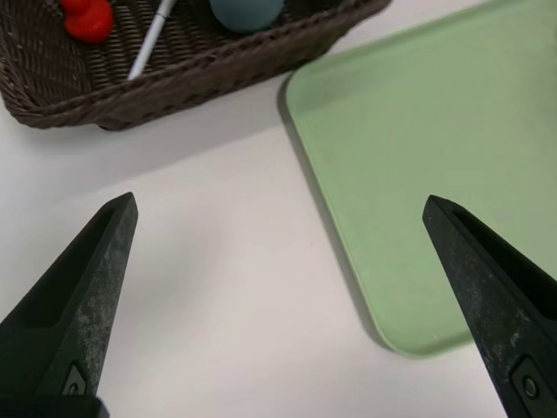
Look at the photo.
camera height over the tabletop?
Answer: 333 millimetres.
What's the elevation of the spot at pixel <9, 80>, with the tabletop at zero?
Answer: 105 millimetres.
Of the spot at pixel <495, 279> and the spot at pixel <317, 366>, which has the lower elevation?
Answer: The spot at pixel <317, 366>.
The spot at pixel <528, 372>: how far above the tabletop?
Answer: 245 millimetres.
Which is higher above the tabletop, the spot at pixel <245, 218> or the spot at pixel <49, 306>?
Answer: The spot at pixel <49, 306>.
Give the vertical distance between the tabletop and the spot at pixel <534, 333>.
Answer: 250 millimetres.
